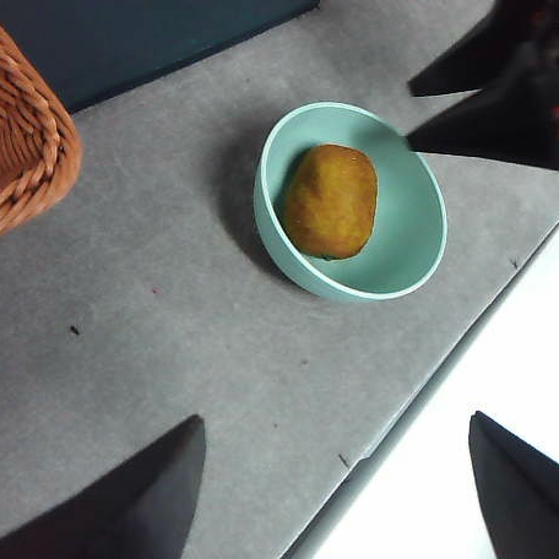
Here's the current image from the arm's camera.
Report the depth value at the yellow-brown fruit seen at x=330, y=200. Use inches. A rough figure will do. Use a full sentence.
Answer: The distance between the lens and the yellow-brown fruit seen at x=330, y=200 is 12 in.
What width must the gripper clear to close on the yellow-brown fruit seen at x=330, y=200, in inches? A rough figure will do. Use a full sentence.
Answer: The breadth of the yellow-brown fruit seen at x=330, y=200 is about 2 in.
